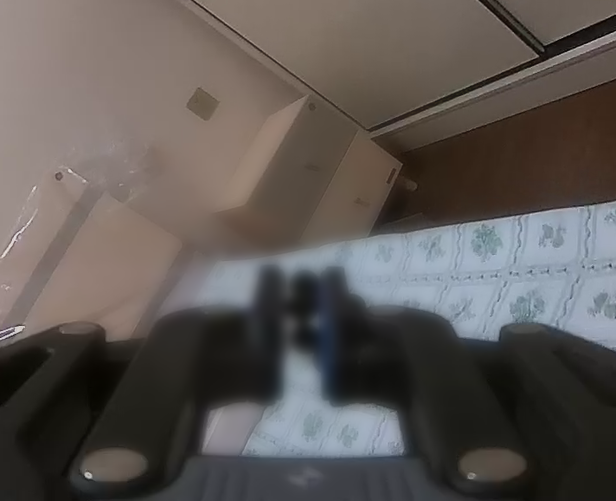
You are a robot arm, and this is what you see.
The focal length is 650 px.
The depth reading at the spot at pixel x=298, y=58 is 2.11 metres.
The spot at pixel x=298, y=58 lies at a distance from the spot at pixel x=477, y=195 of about 0.79 metres.
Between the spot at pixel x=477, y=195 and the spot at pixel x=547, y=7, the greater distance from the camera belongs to the spot at pixel x=477, y=195.
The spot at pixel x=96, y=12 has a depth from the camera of 1.96 metres.
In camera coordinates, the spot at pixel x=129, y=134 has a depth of 2.00 metres.
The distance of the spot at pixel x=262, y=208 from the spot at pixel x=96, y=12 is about 0.88 metres.
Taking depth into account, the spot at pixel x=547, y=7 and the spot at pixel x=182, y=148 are 1.22 metres apart.
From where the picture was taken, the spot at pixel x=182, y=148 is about 2.08 metres away.
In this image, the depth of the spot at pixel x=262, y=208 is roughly 1.85 metres.
